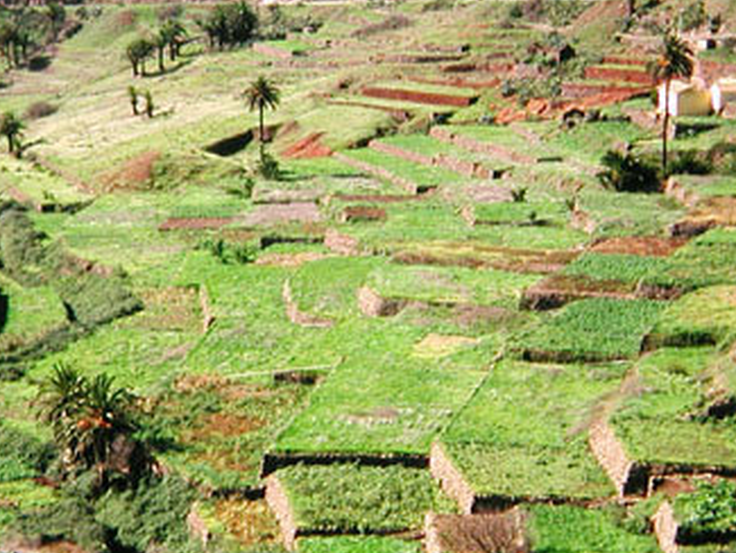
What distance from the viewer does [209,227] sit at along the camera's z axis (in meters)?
42.6

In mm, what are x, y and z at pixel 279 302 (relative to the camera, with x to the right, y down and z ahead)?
(-2486, 755, 33588)

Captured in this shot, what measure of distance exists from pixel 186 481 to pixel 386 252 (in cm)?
1582

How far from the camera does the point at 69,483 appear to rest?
77.2 feet

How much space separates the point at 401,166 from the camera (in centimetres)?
4798

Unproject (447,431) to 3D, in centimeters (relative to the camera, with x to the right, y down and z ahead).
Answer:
(152, 299, 2284)

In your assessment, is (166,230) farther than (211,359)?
Yes

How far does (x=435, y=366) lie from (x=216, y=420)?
16.8 feet

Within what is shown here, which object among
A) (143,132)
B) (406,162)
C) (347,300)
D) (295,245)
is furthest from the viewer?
(143,132)

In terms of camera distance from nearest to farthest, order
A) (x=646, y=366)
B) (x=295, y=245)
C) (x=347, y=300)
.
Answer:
1. (x=646, y=366)
2. (x=347, y=300)
3. (x=295, y=245)

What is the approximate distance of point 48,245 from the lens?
42096mm

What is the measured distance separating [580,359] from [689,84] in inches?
1081

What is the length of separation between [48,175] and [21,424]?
30.5m

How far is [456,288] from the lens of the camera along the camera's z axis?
32019mm

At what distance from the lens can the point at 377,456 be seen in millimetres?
22074

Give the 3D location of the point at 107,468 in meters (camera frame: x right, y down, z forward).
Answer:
(-5.09, 3.75, 23.10)

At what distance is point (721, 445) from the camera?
2115 centimetres

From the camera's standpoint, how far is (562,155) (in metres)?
46.4

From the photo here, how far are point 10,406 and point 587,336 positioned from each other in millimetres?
13575

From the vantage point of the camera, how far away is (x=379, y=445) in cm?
2243

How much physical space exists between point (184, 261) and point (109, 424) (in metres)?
15.5

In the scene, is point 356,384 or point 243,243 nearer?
point 356,384

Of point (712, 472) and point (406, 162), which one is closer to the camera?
point (712, 472)
